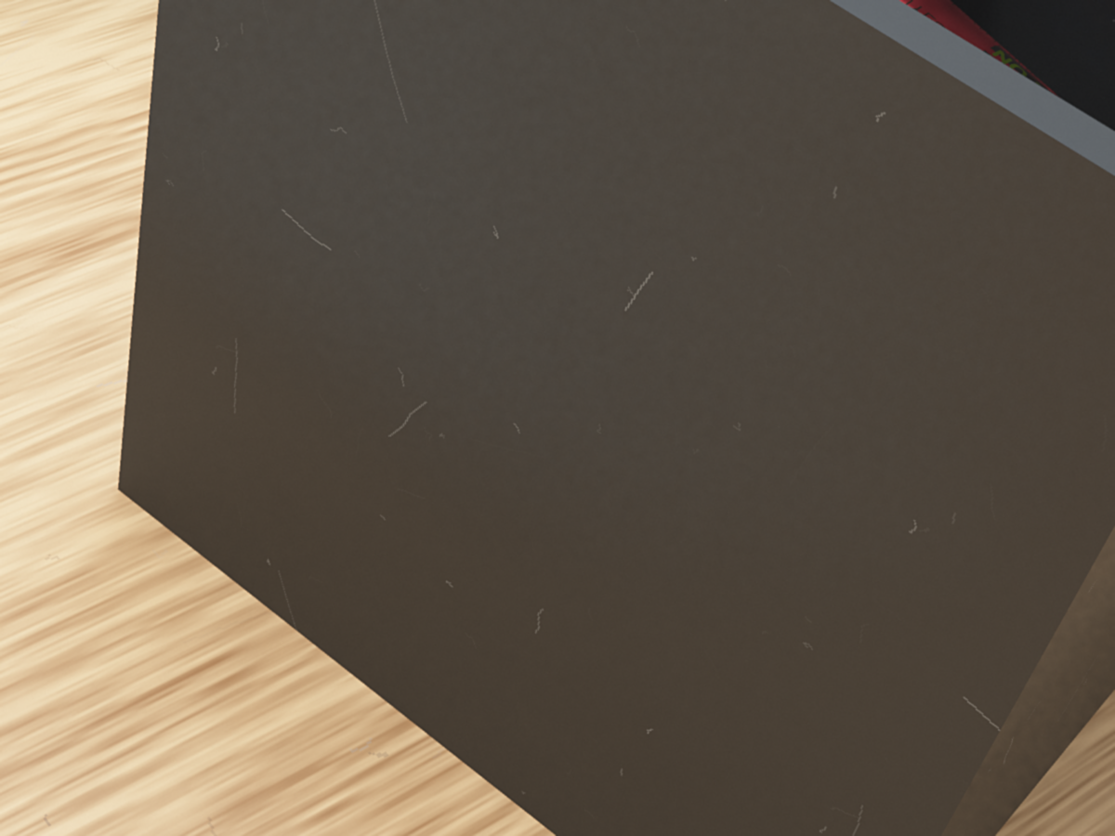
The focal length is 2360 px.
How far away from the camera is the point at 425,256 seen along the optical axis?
42.8cm

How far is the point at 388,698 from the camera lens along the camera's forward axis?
20.15 inches

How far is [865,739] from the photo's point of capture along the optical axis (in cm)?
41.9

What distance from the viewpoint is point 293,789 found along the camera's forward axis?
49.4 cm

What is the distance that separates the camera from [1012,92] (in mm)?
334

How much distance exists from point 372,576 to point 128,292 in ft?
0.425

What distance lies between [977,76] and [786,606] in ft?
0.379

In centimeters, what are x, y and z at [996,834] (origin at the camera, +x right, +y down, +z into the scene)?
(9.7, 9.2, 52.0)

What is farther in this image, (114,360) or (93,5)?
(93,5)

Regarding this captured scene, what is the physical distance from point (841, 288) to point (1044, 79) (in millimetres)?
336

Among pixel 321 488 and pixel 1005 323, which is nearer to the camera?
pixel 1005 323

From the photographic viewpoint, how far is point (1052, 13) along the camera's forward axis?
668 millimetres

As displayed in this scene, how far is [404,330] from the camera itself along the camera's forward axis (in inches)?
17.43

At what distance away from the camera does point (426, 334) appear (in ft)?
1.441

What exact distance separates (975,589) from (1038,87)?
0.089 metres

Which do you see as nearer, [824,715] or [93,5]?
[824,715]

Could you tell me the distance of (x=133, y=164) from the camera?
0.614m

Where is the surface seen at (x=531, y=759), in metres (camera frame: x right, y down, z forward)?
(-0.005, 0.071, 0.489)

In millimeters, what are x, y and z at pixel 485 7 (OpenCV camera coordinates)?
(-12, -67, 386)

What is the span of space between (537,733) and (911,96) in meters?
0.189

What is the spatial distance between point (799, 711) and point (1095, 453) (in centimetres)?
9.5

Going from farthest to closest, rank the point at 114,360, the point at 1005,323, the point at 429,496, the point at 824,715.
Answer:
the point at 114,360, the point at 429,496, the point at 824,715, the point at 1005,323

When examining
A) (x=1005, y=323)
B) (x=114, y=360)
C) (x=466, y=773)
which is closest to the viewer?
(x=1005, y=323)
